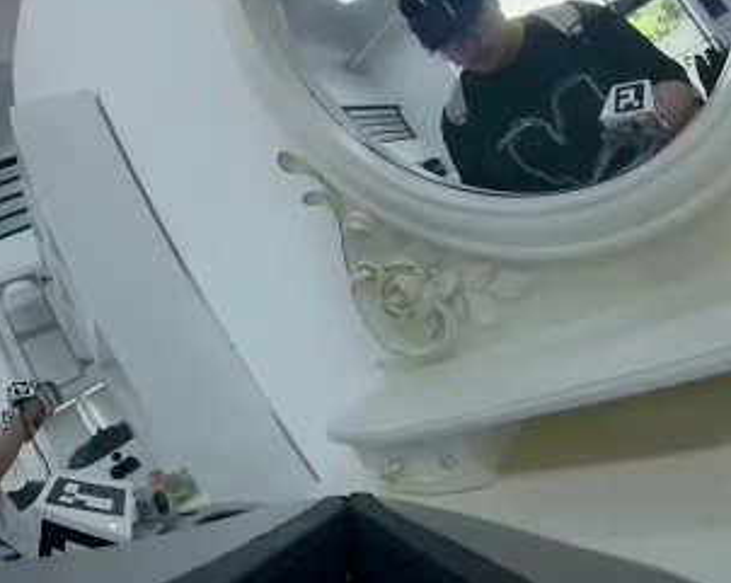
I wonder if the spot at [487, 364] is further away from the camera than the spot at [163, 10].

nope

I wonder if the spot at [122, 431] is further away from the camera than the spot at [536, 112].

yep

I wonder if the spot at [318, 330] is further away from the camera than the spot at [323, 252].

yep

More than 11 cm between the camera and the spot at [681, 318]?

yep

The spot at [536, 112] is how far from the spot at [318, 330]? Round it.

about 44 cm

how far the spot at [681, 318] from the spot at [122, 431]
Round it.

about 224 cm

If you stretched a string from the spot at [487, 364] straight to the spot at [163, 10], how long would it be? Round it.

about 77 cm

